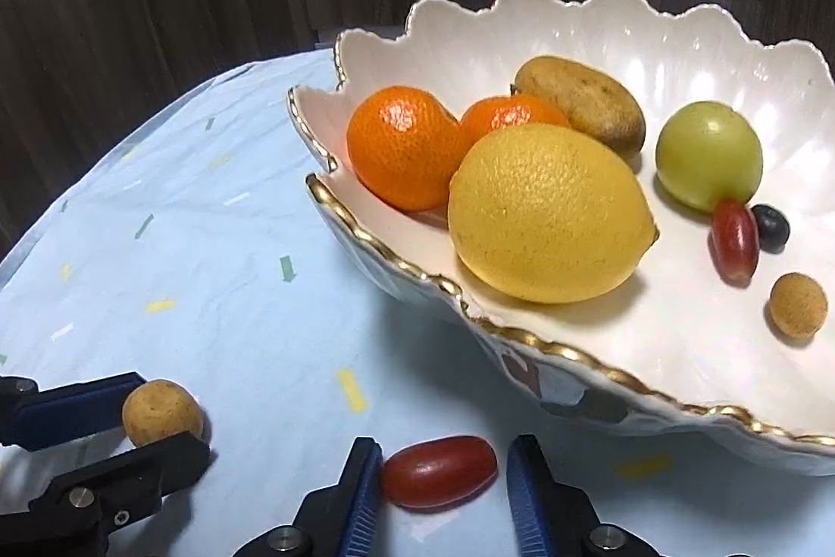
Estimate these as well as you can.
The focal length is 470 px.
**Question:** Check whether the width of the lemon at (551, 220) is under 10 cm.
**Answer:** yes

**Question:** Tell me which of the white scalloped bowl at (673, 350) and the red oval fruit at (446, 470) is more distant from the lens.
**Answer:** the white scalloped bowl

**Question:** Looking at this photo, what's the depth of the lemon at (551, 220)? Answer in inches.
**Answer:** around 4.6 in

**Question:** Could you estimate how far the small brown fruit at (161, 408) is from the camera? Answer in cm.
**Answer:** around 12.2 cm

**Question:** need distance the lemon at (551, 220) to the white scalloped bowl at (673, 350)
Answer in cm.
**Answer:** around 6.0 cm

